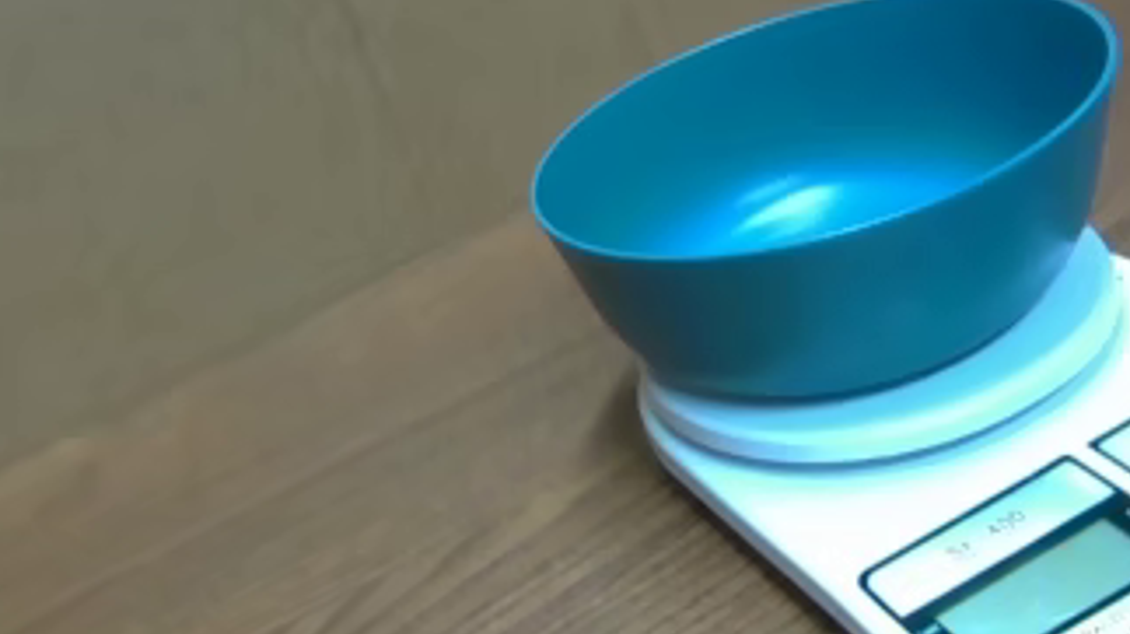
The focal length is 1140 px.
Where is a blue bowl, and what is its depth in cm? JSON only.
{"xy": [820, 197], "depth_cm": 40.6}
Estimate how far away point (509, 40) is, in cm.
60.1
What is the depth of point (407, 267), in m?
0.624
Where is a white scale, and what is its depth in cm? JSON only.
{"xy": [1075, 516], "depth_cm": 28.0}
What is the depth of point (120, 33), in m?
0.553
